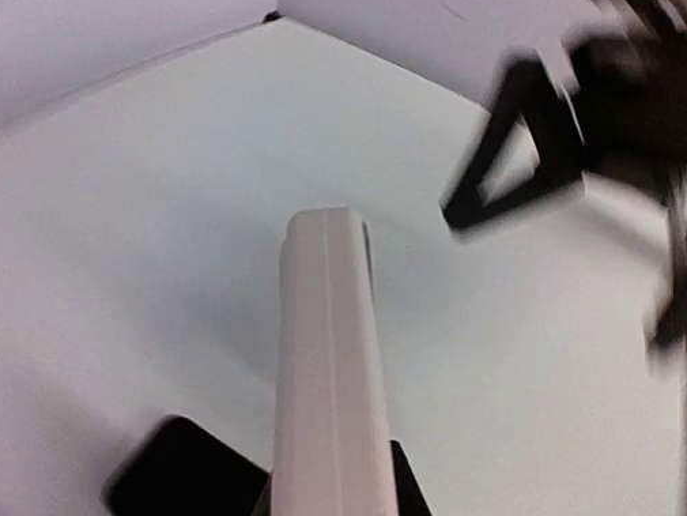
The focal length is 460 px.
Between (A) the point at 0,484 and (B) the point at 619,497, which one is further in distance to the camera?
(B) the point at 619,497

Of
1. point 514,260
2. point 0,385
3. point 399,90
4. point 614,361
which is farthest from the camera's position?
point 399,90

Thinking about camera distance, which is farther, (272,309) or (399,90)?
(399,90)

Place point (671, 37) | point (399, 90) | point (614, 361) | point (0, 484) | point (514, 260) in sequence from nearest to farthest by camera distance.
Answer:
1. point (671, 37)
2. point (0, 484)
3. point (614, 361)
4. point (514, 260)
5. point (399, 90)

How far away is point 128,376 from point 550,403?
0.291 metres

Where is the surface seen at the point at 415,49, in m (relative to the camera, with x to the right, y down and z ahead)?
(0.116, -0.334, 0.687)

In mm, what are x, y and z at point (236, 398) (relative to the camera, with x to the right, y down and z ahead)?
(-66, 87, 272)

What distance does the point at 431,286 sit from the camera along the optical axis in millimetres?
368

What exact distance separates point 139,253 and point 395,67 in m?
0.506

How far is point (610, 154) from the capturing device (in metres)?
0.163

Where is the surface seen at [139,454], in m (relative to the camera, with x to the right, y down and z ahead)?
(-0.115, 0.113, 0.230)

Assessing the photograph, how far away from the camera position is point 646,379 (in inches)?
13.22

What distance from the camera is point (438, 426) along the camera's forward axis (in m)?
0.283

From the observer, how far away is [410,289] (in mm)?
361

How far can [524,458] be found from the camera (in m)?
0.275

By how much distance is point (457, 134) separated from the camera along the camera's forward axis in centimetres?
55.5

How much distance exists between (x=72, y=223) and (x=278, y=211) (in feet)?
0.583

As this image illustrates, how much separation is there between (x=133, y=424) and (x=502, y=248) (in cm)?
34.1

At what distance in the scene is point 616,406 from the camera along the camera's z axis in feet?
1.026

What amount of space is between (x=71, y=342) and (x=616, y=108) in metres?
0.330

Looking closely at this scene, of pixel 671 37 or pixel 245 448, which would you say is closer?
pixel 671 37

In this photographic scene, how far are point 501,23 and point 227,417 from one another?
631 mm

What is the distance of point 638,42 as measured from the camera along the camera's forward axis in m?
0.128
